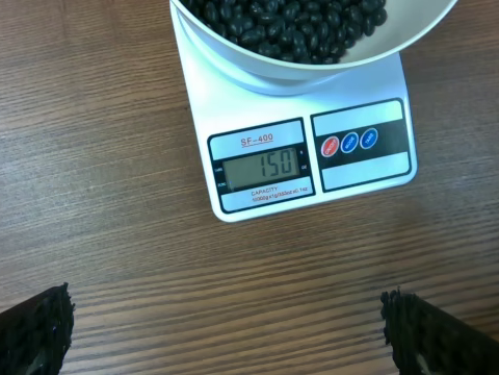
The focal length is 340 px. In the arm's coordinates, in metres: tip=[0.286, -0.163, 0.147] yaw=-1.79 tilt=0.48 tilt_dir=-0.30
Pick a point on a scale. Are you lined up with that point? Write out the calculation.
Scale: pixel (306, 142)
Spot straight below the gripper: (226, 239)
Error right in the image ≈ 0.054 m
Error up in the image ≈ 0.069 m
Image right, in the arm's axes = (cos(yaw), sin(yaw)) = (cos(-1.79), sin(-1.79)) = (-0.217, -0.976)
Image up, in the arm's axes = (-sin(yaw), cos(yaw)) = (0.976, -0.217)
Move = error right * image right + error up * image up = 0.054 * (-0.217, -0.976) + 0.069 * (0.976, -0.217) = (0.056, -0.068) m
Goal = tip + move = (0.286, -0.163) + (0.056, -0.068) = (0.342, -0.231) m
Distance to move = sqrt(0.056^2 + (-0.068)^2) = 0.088 m
Lined up (within 0.02 m)? 0.088 >= 0.02, so no
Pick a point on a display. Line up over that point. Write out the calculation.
Display: pixel (267, 167)
Spot straight below the gripper: (226, 239)
Error right in the image ≈ 0.027 m
Error up in the image ≈ 0.052 m
Image right, in the arm's axes = (cos(yaw), sin(yaw)) = (cos(-1.79), sin(-1.79)) = (-0.217, -0.976)
Image up, in the arm's axes = (-sin(yaw), cos(yaw)) = (0.976, -0.217)
Move = error right * image right + error up * image up = 0.027 * (-0.217, -0.976) + 0.052 * (0.976, -0.217) = (0.045, -0.038) m
Goal = tip + move = (0.286, -0.163) + (0.045, -0.038) = (0.331, -0.201) m
Distance to move = sqrt(0.045^2 + (-0.038)^2) = 0.059 m
Lined up before the move (within 0.02 m)? 0.059 >= 0.02, so no
